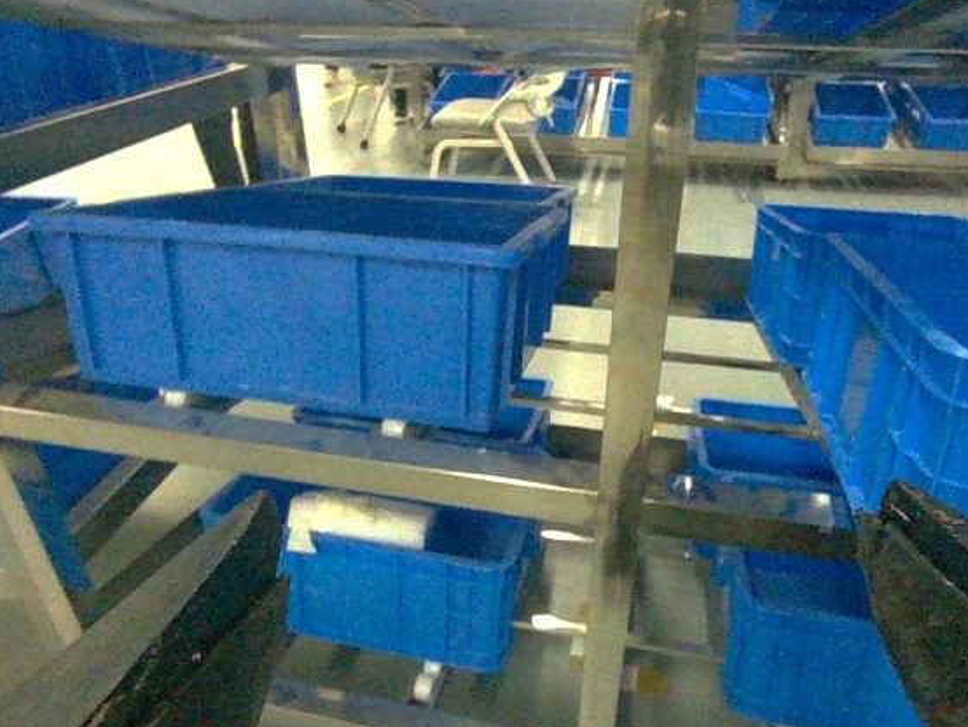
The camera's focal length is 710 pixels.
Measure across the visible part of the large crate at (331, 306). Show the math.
Real size ≈ 43.9 cm
Edge pixels: (64, 287), (515, 319)
Size in pixels = sqrt((515 - 64)^2 + (319 - 287)^2) = 452 px
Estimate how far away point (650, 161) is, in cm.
42.8
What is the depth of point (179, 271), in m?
0.64
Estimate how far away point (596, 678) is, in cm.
69.7
